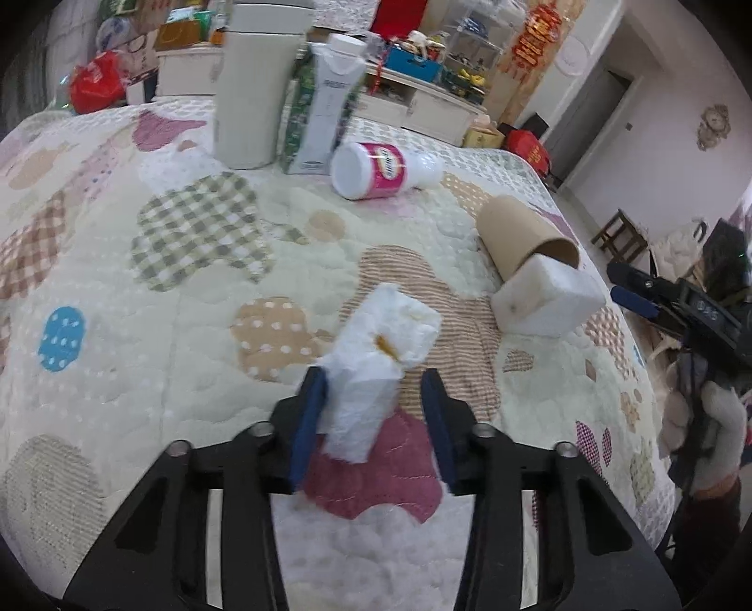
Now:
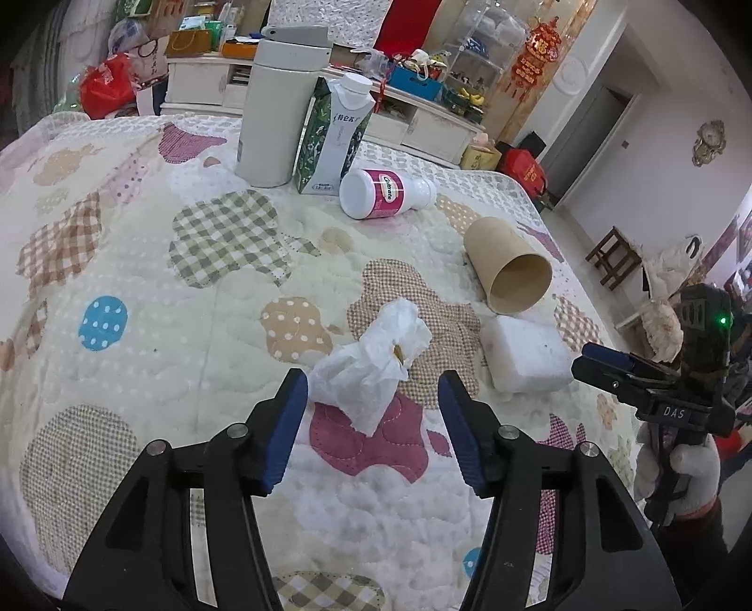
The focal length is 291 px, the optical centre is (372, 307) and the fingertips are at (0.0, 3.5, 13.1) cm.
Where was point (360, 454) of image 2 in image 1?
[359, 493]
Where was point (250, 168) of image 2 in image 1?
[228, 148]
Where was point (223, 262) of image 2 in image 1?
[191, 258]
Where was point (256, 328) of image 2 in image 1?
[227, 338]
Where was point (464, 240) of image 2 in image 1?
[476, 223]
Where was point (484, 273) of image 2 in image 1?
[503, 260]
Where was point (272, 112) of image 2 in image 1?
[248, 82]
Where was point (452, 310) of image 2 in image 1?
[467, 305]
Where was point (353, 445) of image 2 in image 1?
[350, 483]
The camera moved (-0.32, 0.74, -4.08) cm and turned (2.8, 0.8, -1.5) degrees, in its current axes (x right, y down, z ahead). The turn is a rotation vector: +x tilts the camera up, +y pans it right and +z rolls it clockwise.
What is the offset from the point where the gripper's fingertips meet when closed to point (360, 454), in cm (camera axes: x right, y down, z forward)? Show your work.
Same point in image 1: (359, 493)
Lens distortion: too large to triangulate
Depth ≈ 14.9 cm
Right of the camera ≈ -0.7 cm
Down from the camera ≈ 8.3 cm
From the fingertips = (right, down, depth) − fingertips = (-0.7, 8.3, 14.9) − (0.0, 3.5, 13.1) = (-0.7, 4.8, 1.8) cm
Between the fingers? no
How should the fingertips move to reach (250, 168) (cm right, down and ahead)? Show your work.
Same point in image 1: (228, 148)
Lens distortion: too large to triangulate
Depth ≈ 24.7 cm
Right of the camera ≈ -12.1 cm
Down from the camera ≈ -13.8 cm
From the fingertips = (right, down, depth) − fingertips = (-12.1, -13.8, 24.7) − (0.0, 3.5, 13.1) = (-12.1, -17.3, 11.6) cm
Between the fingers? no
